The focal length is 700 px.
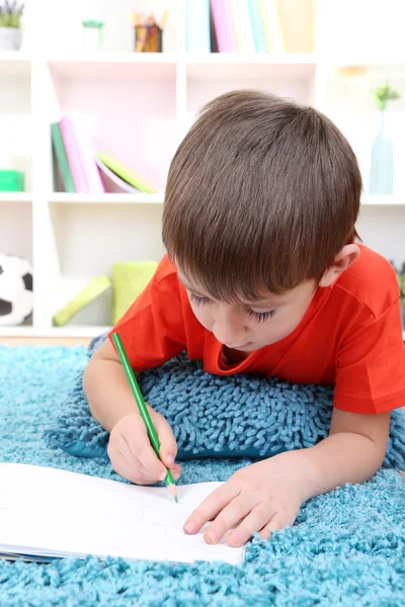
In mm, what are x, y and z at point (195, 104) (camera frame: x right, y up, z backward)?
(-22, 661, -2338)

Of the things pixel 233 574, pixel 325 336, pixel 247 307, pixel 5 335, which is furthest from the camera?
pixel 5 335

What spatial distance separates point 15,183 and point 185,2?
0.74 meters

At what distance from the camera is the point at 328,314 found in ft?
2.78

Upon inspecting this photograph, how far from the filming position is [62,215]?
2.32 m

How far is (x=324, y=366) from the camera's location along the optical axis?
910 millimetres

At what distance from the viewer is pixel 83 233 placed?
2344 millimetres

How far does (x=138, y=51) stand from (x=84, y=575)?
1895 millimetres

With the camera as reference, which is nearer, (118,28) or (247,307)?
(247,307)

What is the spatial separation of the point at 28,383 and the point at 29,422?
11.2 inches

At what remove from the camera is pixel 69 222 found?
234 centimetres

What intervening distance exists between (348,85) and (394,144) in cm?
24

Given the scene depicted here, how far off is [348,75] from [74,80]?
0.88 m

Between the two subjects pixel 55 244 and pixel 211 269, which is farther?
pixel 55 244

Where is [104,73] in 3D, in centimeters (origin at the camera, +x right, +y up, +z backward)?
(-31, 73, -224)

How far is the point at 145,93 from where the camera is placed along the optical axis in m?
2.31

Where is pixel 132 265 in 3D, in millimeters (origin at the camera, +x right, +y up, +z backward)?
(-215, 116, -2146)

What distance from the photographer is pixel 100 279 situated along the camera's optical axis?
87.9 inches

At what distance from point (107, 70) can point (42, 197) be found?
0.47 m

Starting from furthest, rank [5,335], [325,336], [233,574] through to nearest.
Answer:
[5,335]
[325,336]
[233,574]

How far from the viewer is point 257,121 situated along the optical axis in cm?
67

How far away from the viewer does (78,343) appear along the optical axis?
1984mm
